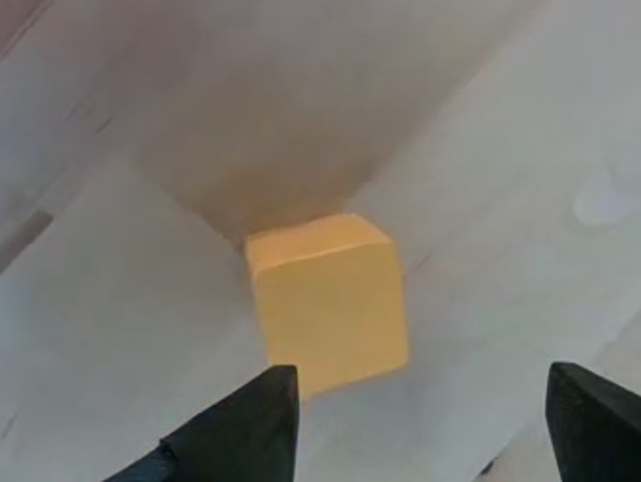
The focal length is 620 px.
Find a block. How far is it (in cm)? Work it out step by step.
Location: (325, 264)
Opposite edges: (259, 320), (401, 287)
Size in the image = √((401 − 259)² + (320 − 287)²) = 146 px
Actual size ≈ 2.9 cm
Depth = focal length × actual size / size in the image = 620 × 2.9 / 146 = 12.3 cm
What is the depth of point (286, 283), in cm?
12.0
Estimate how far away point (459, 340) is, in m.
0.17
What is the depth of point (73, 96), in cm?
12.9
